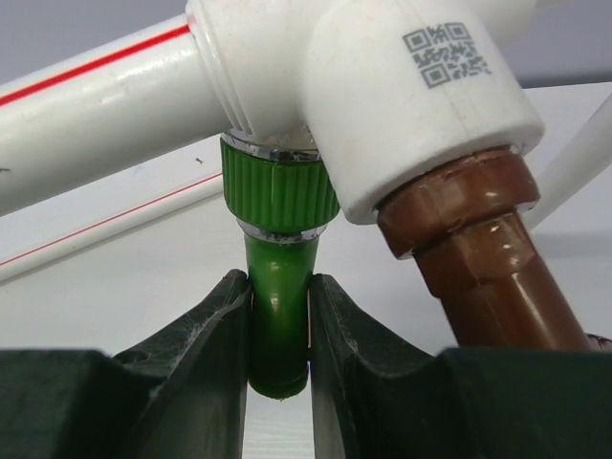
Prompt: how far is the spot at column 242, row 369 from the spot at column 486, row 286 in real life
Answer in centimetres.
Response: Close to 6.6 cm.

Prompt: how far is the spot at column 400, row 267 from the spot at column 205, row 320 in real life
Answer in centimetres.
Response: Close to 38.2 cm.

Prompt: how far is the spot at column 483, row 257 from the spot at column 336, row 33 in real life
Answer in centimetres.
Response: Close to 5.4 cm.

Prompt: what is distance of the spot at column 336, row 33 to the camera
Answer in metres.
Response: The spot at column 336, row 33 sits about 0.085 m away.

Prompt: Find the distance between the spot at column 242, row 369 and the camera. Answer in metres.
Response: The camera is 0.112 m from the spot at column 242, row 369.

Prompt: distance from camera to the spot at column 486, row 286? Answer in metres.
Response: That's 0.080 m.

